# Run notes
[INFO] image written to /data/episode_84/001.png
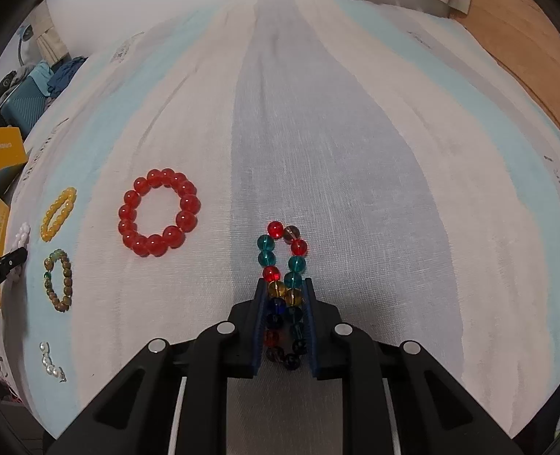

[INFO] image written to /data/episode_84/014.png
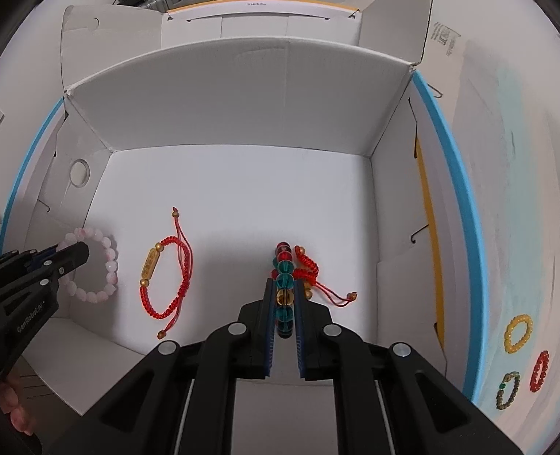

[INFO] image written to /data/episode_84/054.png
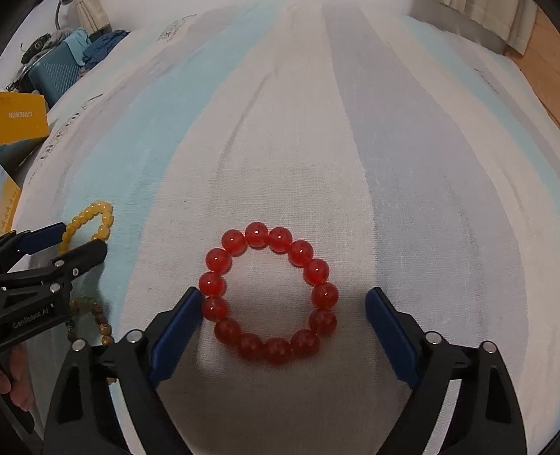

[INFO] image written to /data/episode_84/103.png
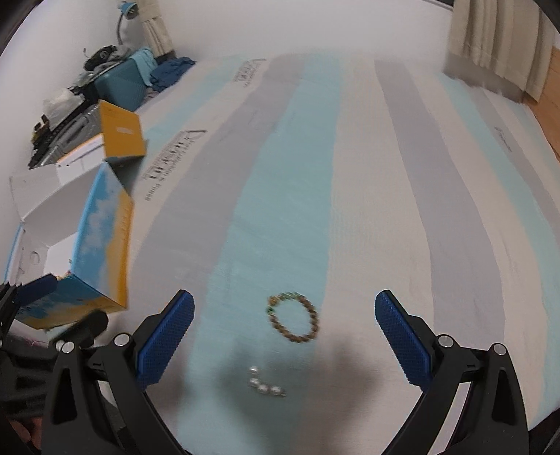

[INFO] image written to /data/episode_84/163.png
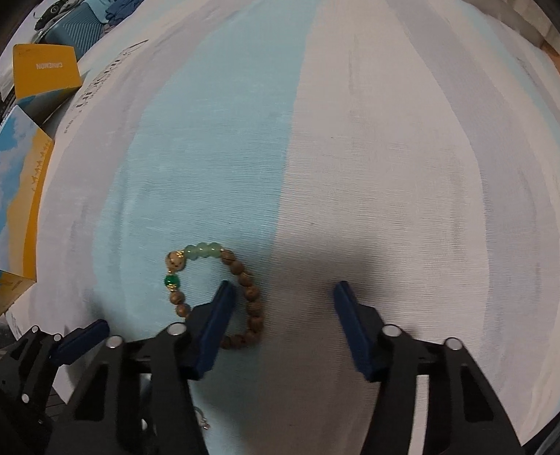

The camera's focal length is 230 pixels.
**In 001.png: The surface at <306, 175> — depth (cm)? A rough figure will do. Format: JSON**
{"result_cm": 16}

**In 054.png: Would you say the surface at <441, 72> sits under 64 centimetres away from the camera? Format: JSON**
{"result": true}

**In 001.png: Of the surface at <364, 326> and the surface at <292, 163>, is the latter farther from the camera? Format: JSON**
{"result": true}

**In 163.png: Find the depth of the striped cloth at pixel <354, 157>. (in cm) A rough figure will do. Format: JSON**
{"result_cm": 13}

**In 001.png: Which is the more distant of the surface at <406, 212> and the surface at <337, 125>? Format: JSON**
{"result": "surface at <337, 125>"}

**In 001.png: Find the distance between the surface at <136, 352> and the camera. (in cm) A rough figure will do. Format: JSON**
{"result_cm": 11}

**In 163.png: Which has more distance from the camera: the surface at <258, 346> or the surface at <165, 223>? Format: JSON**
{"result": "surface at <165, 223>"}

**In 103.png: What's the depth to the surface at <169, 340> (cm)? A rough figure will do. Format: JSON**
{"result_cm": 8}

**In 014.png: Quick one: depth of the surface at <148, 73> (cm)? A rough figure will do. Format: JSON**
{"result_cm": 13}

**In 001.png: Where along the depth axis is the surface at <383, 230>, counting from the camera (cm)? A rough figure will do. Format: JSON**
{"result_cm": 13}

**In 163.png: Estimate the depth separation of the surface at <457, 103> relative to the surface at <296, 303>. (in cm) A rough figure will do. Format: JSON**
{"result_cm": 3}

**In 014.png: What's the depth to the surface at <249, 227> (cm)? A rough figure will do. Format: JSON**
{"result_cm": 19}

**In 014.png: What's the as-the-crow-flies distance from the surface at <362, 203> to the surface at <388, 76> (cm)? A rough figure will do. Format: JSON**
{"result_cm": 12}

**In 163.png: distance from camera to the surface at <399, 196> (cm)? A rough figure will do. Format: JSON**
{"result_cm": 12}

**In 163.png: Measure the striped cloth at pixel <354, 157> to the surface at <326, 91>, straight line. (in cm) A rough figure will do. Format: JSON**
{"result_cm": 7}

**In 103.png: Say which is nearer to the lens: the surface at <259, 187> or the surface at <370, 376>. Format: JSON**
{"result": "surface at <370, 376>"}

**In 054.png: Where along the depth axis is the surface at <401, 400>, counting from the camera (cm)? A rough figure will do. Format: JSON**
{"result_cm": 8}

